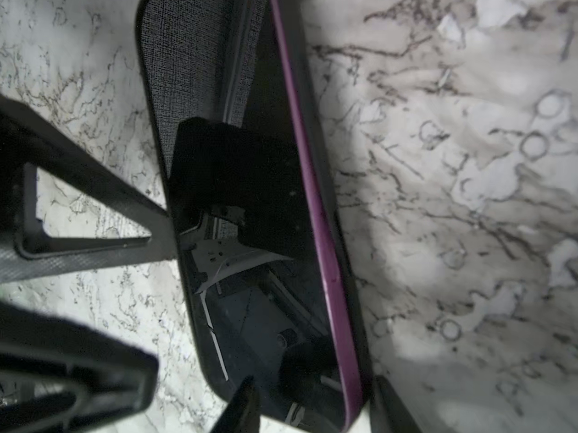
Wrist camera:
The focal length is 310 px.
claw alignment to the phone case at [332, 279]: 0.6 centimeters right and 3.3 centimeters up.
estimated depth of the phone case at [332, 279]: 9.0 centimeters.
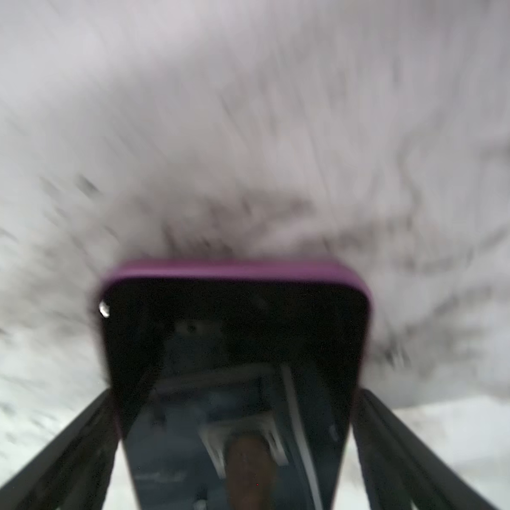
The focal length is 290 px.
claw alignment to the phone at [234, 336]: 0.0 centimeters right and 2.9 centimeters up.
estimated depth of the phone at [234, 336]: 8.1 centimeters.
